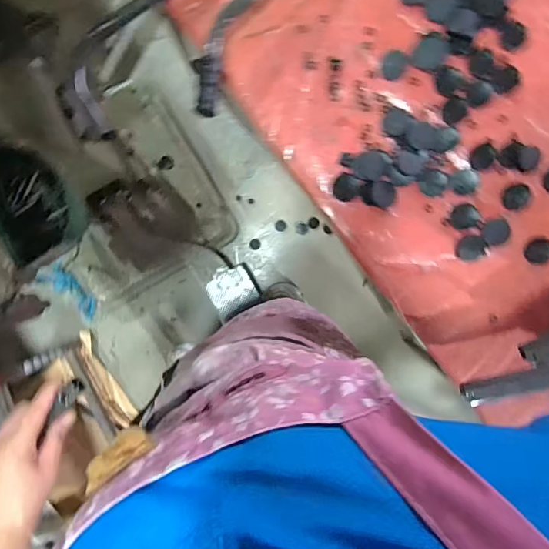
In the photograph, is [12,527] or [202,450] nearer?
[202,450]

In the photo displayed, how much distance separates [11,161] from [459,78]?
580 mm

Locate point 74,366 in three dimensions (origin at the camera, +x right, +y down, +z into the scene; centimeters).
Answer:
(-54.8, 24.7, 121.2)

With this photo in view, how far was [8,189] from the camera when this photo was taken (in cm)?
58.2

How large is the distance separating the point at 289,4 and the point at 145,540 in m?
0.568

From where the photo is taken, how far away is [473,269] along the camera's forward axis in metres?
0.561

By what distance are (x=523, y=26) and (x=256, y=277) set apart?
980mm

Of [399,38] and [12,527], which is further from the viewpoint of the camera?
[399,38]

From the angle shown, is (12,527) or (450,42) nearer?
(12,527)

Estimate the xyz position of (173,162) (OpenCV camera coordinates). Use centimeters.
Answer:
(-29.4, -32.7, 127.4)

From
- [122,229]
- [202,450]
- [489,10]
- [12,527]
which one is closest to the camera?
[202,450]

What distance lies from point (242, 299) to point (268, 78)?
0.758 meters

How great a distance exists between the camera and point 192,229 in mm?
1276

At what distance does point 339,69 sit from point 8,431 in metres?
0.547

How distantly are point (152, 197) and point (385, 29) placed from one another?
843mm

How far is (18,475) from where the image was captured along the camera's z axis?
42.4 cm

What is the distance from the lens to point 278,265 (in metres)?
1.407

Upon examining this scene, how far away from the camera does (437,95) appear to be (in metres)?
0.549

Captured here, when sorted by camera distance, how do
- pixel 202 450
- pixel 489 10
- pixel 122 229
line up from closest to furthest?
pixel 202 450 < pixel 489 10 < pixel 122 229

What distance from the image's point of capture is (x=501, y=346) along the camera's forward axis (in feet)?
1.878

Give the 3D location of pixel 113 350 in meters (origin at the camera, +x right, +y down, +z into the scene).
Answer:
(-0.512, 0.238, 1.411)

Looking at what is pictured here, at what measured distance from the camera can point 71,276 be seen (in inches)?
52.47

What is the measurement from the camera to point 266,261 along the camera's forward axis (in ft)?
4.599
